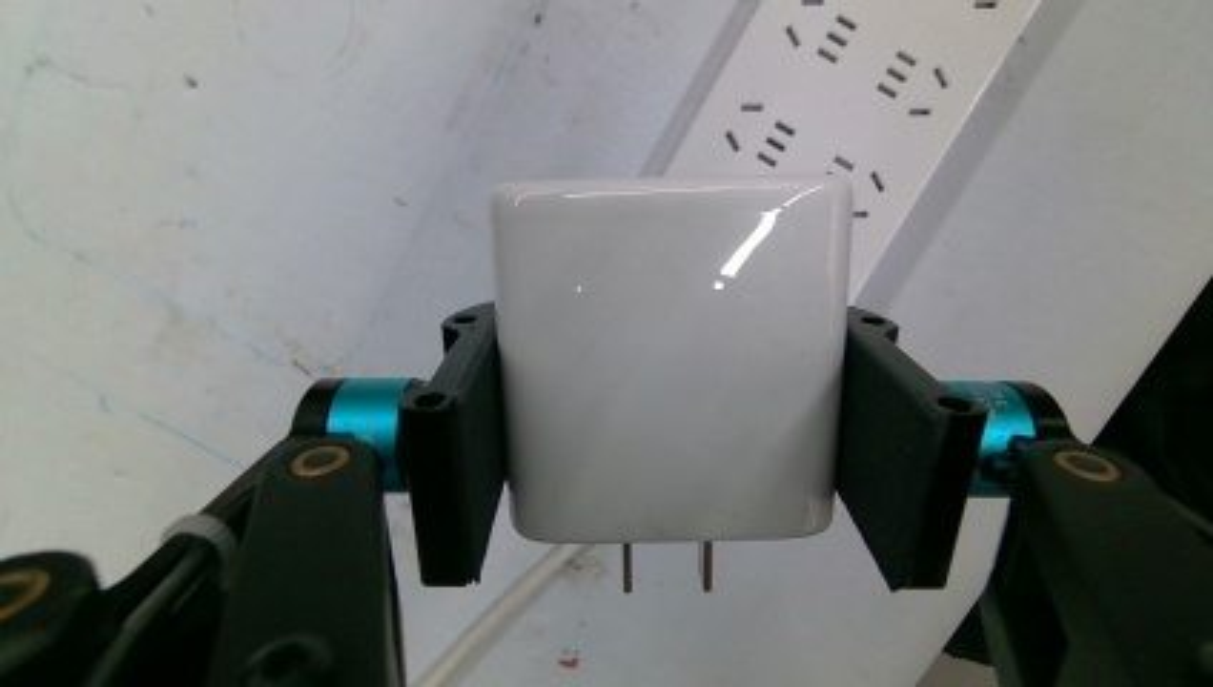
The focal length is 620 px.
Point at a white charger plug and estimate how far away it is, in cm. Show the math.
Position in the image: (670, 279)
Edge pixels: (672, 182), (679, 540)
Apparent size = sqrt((679 - 672)^2 + (540 - 182)^2) = 358 px
Physical size: about 5.2 cm
Distance = focal length * physical size / apparent size = 620 * 5.2 / 358 = 9.0 cm
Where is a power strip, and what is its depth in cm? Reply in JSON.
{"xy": [853, 81], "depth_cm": 22.2}
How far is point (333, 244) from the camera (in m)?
0.265
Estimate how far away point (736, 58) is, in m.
0.223
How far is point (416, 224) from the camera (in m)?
0.263
